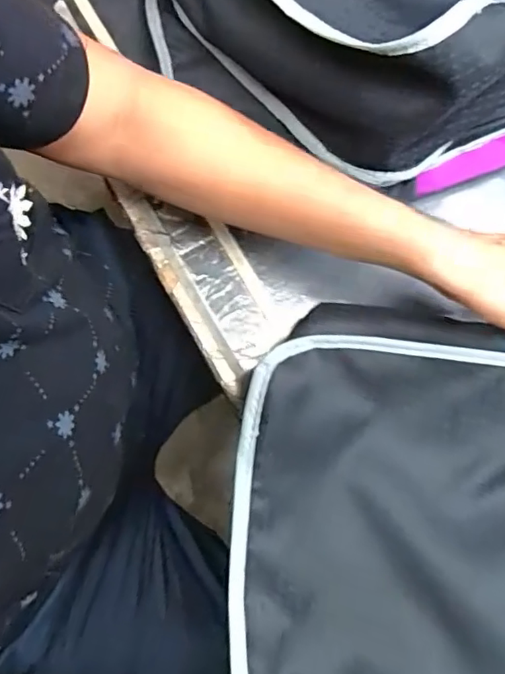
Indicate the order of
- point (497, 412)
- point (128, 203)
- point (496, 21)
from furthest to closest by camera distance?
point (128, 203) > point (497, 412) > point (496, 21)

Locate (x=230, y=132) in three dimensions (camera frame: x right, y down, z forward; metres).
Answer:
(-0.017, -0.150, 0.368)

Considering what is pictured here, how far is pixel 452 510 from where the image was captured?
0.43m

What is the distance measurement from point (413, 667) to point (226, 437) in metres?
0.91

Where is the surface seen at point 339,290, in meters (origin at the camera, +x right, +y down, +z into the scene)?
(0.078, -0.049, 0.503)

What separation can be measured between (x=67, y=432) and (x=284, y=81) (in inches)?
11.91

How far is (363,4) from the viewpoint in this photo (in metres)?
0.34

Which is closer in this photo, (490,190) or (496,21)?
(496,21)

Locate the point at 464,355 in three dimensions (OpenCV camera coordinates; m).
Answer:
(0.153, 0.008, 0.415)

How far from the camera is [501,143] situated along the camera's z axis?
1.576ft

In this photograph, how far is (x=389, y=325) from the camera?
0.43 m

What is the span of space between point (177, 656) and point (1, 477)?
0.37m

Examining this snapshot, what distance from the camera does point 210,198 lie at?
0.39 meters

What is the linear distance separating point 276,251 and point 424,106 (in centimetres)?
19.4

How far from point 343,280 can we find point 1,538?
33.5cm

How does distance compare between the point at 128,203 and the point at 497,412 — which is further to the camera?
the point at 128,203

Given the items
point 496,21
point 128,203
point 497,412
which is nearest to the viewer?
point 496,21

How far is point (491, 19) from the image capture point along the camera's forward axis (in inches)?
12.93

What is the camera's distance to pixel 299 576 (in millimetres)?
410

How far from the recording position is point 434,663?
402mm

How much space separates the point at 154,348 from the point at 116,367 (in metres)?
0.04

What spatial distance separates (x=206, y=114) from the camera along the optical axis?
366 mm
